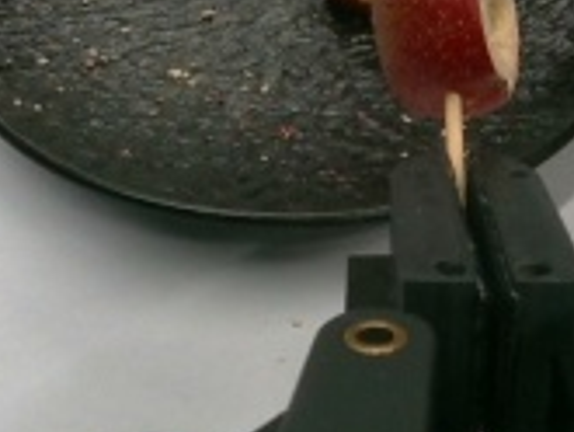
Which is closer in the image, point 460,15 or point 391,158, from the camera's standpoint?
point 460,15

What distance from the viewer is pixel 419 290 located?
79 mm

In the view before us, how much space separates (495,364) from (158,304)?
121mm

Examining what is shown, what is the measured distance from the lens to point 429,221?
0.295 ft

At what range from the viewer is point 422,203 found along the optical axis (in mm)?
95

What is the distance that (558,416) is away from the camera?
0.248ft

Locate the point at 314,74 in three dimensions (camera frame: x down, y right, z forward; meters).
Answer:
(-0.043, 0.009, 0.230)

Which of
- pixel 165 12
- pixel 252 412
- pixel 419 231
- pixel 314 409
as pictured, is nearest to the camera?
pixel 314 409

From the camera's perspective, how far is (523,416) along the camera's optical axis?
0.254 ft

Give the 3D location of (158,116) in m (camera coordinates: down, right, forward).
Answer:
(-0.028, -0.035, 0.214)

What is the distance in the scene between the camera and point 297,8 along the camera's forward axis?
0.829 feet

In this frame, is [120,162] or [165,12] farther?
[165,12]

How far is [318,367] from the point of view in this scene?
0.068 metres

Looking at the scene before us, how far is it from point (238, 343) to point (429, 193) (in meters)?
0.095

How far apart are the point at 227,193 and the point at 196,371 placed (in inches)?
1.65

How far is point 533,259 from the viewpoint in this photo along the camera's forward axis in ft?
0.262

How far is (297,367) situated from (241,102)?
8.2 cm

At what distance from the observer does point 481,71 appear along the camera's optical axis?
0.112 meters

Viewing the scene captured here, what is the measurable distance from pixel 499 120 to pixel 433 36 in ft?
0.339

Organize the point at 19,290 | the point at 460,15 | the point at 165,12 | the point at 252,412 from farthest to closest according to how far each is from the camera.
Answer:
1. the point at 165,12
2. the point at 19,290
3. the point at 252,412
4. the point at 460,15

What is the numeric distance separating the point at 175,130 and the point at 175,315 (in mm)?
52

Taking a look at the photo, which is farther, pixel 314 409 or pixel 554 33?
pixel 554 33

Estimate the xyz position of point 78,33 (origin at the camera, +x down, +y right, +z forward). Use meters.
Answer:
(-0.056, -0.063, 0.235)
